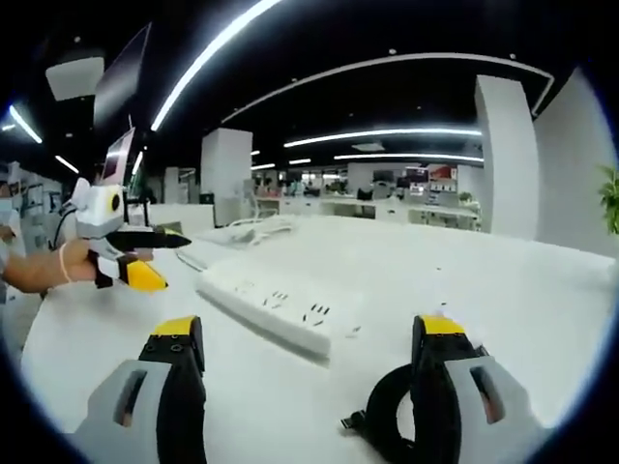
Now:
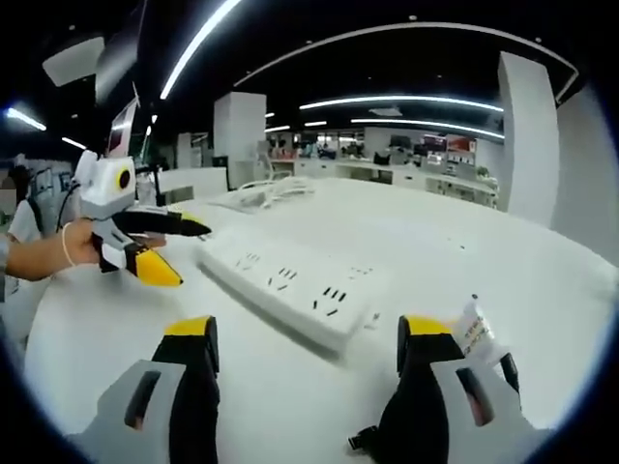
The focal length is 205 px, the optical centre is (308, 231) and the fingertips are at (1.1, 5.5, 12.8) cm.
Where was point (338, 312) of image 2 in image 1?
[323, 323]
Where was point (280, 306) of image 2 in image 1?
[272, 320]
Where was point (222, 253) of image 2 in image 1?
[219, 281]
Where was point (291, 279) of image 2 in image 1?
[283, 300]
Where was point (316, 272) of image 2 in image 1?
[304, 292]
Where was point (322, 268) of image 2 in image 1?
[309, 289]
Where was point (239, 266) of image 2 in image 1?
[237, 292]
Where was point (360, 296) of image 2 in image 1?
[341, 311]
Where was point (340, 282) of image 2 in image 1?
[325, 300]
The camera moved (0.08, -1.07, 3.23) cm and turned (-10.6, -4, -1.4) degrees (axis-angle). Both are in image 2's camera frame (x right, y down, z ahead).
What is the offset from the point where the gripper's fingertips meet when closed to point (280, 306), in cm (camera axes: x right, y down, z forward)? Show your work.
Match in image 1: (272, 320)
Lens distortion: too large to triangulate
Depth ≈ 14.6 cm
Right of the camera ≈ -2.0 cm
Down from the camera ≈ 5.7 cm
From the fingertips = (right, down, depth) − fingertips = (-2.0, 5.7, 14.6) − (1.1, 5.5, 12.8) = (-3.1, 0.2, 1.8) cm
If I closed now, would that point be between the fingertips? no
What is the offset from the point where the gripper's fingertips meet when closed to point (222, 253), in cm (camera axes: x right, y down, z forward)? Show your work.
Match in image 1: (219, 281)
Lens distortion: too large to triangulate
Depth ≈ 20.9 cm
Right of the camera ≈ -9.3 cm
Down from the camera ≈ 2.5 cm
From the fingertips = (right, down, depth) − fingertips = (-9.3, 2.5, 20.9) − (1.1, 5.5, 12.8) = (-10.4, -3.0, 8.1) cm
If I closed now, would that point be between the fingertips? no
